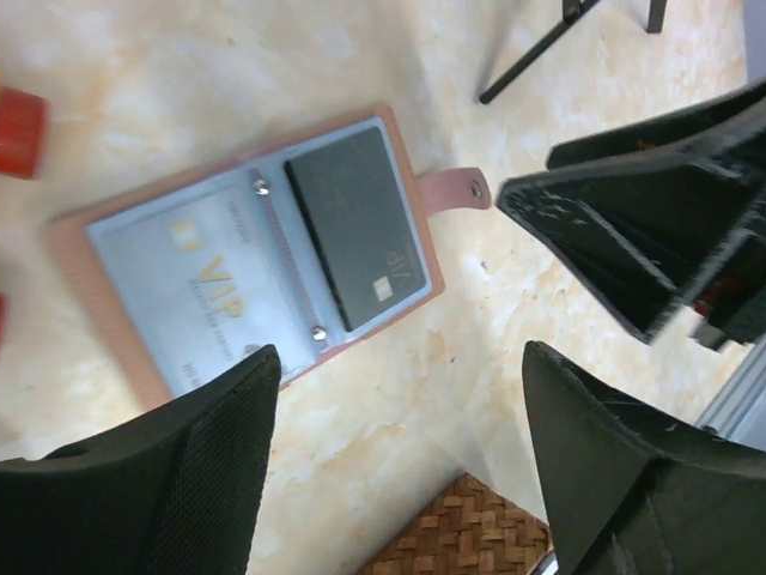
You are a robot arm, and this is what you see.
Distance from the fingertips to the woven basket near x=472, y=536: 18.7 centimetres.
Measured at the fingertips, my distance to the black VIP card near x=341, y=176 is 11.7 centimetres.
